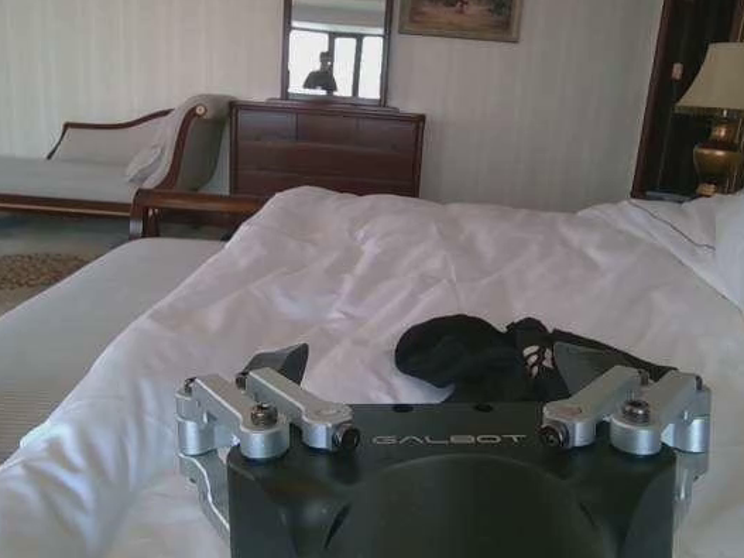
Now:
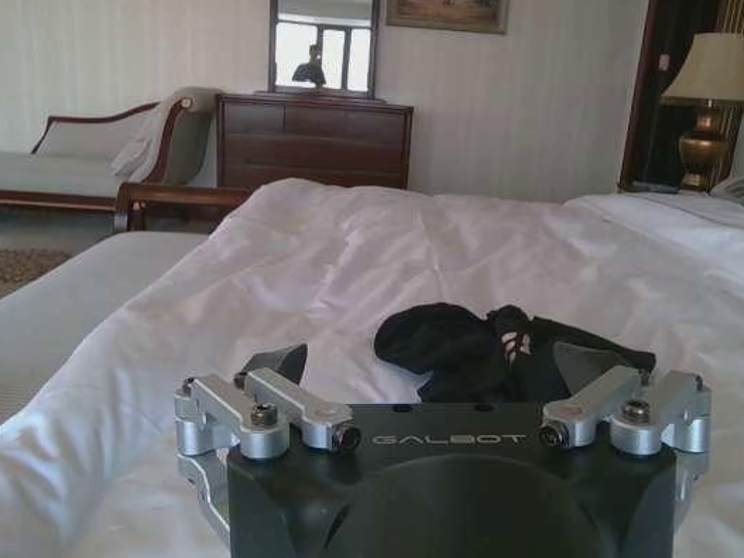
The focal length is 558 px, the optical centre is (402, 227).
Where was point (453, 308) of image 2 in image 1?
[473, 320]
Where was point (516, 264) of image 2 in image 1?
[532, 275]
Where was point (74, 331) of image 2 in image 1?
[91, 337]
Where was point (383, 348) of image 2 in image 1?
[403, 360]
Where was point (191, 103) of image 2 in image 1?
[205, 110]
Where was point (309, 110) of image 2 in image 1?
[321, 118]
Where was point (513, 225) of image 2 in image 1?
[528, 235]
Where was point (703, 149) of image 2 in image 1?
[718, 158]
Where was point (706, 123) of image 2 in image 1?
[721, 133]
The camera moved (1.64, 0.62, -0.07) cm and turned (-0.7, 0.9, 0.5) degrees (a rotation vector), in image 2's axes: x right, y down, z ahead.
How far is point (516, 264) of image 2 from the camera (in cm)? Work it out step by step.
In image 1: (532, 275)
Lens distortion: small
Corrected for the turn = (532, 275) rotated by (0.7, -0.9, -0.5) degrees = (523, 267)
Parallax in x = 523 - 516 = 7 px, too small to triangulate
Estimated depth ~ 113.2 cm
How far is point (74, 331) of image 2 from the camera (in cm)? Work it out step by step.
In image 1: (91, 337)
Lens distortion: small
Corrected for the turn = (91, 337) rotated by (0.7, -0.9, -0.5) degrees = (81, 334)
Parallax in x = 81 - 74 = 7 px, too small to triangulate
Estimated depth ~ 108.3 cm
